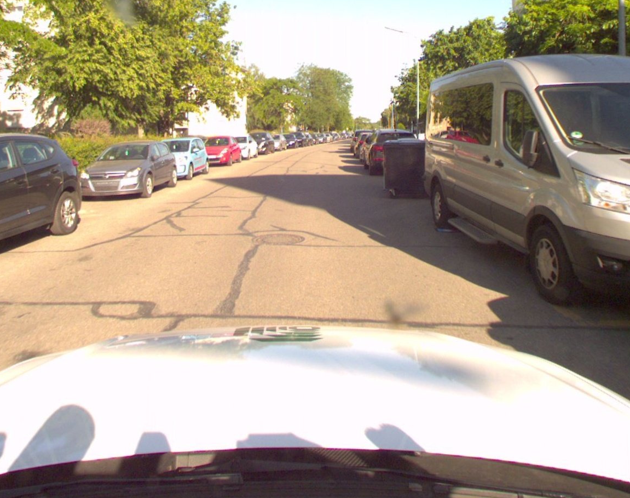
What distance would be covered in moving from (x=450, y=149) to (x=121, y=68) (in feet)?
92.1

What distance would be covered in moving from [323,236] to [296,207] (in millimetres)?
2984

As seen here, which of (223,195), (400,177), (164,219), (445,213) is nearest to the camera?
(445,213)

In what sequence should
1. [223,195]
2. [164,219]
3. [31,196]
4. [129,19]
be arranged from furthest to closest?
[129,19] > [223,195] > [164,219] > [31,196]

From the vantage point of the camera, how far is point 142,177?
42.2 ft

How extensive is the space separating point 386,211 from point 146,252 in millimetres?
5071

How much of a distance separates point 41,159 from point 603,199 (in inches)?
299

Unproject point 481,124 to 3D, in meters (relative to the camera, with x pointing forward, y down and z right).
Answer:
(6.47, -1.50, 2.02)

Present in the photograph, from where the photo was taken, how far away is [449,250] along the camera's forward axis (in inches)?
282

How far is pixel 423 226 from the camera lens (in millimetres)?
8971

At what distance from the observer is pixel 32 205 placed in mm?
7415

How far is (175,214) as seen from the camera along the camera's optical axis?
10.4 m

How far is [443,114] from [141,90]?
2863cm

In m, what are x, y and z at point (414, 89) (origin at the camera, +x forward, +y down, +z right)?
(42.51, -12.81, 8.12)

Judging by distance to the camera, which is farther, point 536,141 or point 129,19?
point 129,19

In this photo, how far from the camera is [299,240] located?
780 cm

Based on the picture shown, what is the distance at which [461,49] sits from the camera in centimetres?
2669

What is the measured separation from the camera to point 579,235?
4.53m

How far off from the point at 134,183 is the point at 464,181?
835 centimetres

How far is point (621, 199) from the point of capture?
14.3 ft

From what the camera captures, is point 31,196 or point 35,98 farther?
point 35,98

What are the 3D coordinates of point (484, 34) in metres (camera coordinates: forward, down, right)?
(26.48, -10.82, 8.74)

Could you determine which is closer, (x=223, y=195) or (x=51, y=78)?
(x=223, y=195)
